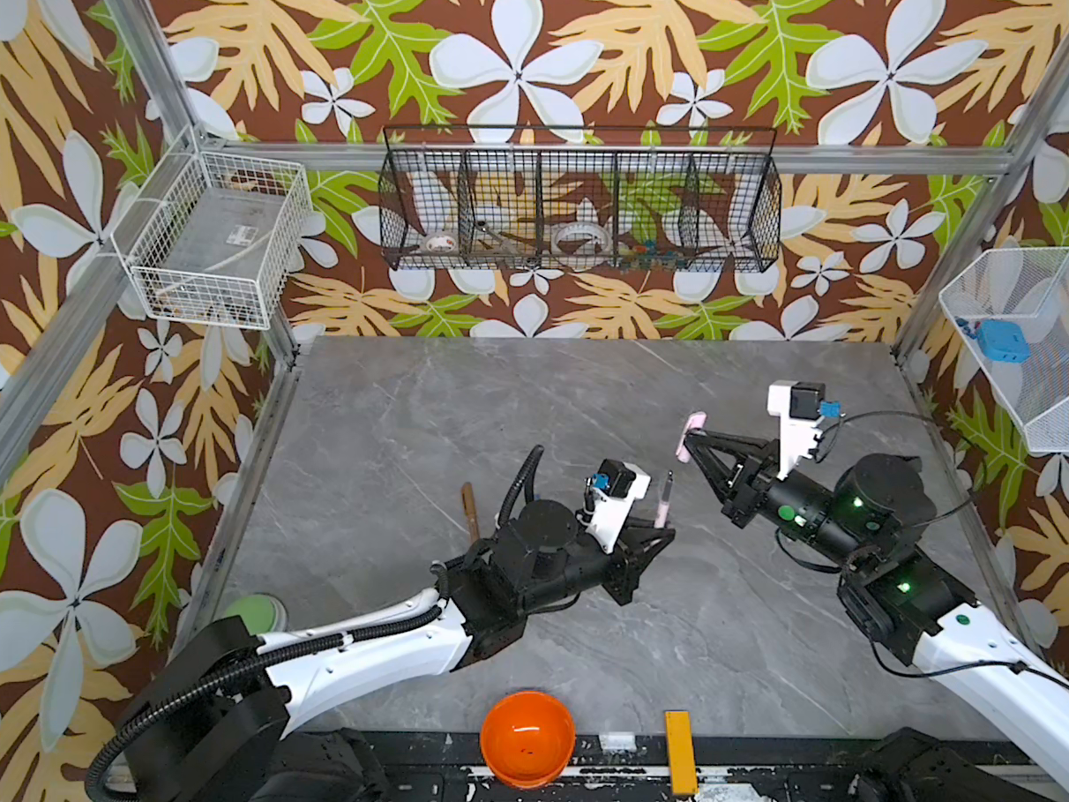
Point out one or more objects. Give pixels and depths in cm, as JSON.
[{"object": "orange bowl", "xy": [527, 738], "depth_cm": 78.8}, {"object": "blue object in basket", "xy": [1000, 340], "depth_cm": 86.9}, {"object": "black base rail", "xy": [608, 783], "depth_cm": 77.7}, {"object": "aluminium left corner post", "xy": [159, 60], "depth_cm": 83.7}, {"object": "black wire basket", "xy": [467, 197], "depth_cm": 98.4}, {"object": "yellow block", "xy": [679, 737], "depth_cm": 79.9}]
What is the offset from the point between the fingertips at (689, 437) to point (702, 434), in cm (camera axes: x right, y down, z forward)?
1.3, -0.3, -0.5
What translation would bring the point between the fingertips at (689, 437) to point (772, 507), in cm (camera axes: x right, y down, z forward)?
6.8, 6.6, -6.3
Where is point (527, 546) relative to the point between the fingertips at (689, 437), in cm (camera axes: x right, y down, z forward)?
-16.6, 9.4, -11.0
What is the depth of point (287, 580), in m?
0.94
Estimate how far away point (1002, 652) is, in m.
0.50
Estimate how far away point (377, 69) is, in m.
0.87
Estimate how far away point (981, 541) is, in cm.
102.8
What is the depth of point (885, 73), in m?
0.87
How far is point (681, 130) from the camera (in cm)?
93.1
